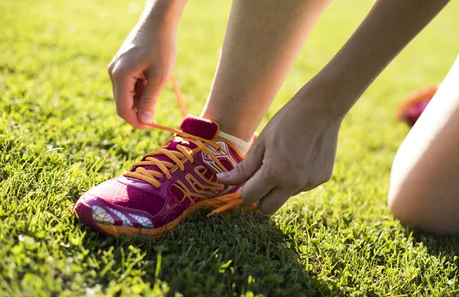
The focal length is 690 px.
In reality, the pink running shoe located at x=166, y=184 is 8.9 centimetres wide.
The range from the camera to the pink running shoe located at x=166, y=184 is 82.8 centimetres.
